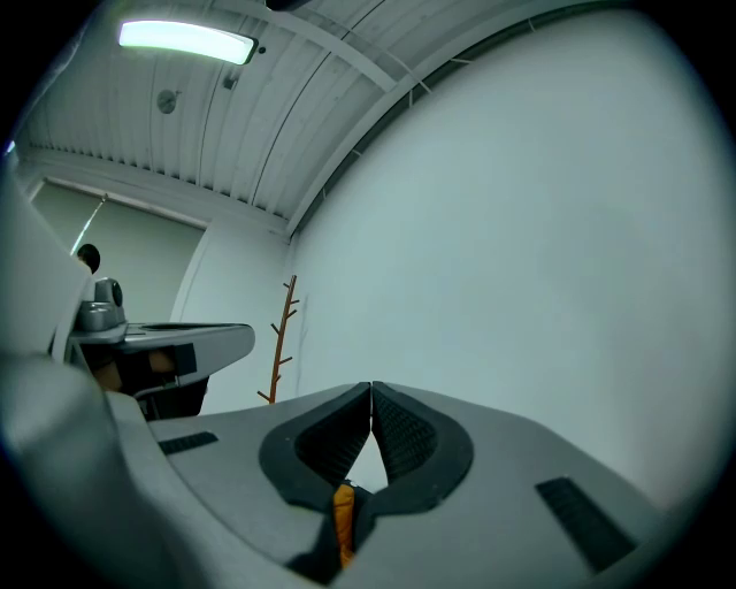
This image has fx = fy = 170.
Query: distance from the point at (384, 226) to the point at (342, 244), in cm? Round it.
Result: about 39 centimetres
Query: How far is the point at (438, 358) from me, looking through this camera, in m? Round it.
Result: about 0.42 metres
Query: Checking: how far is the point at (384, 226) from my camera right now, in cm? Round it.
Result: about 77 centimetres
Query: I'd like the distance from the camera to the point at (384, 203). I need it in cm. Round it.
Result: about 81 centimetres
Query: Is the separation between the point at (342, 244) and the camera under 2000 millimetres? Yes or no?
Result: yes
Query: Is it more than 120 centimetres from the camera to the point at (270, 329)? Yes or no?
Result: yes
